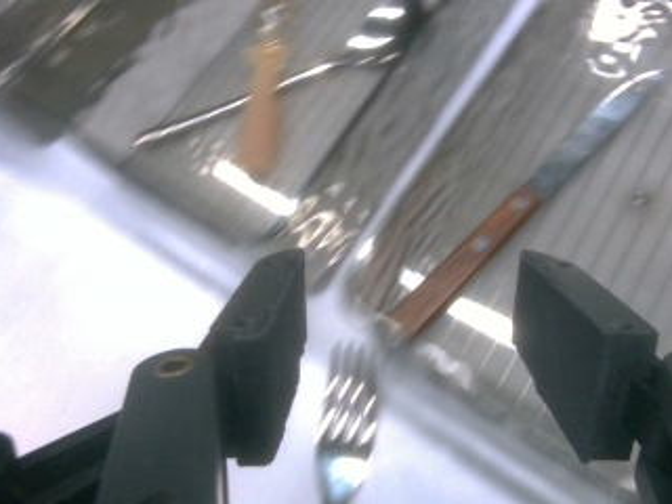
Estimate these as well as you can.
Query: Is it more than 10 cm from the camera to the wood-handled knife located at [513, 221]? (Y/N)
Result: Y
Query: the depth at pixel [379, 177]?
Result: 24 cm
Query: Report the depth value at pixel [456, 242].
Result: 22 cm
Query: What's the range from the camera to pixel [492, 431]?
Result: 19 cm
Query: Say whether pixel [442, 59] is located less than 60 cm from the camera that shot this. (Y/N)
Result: Y
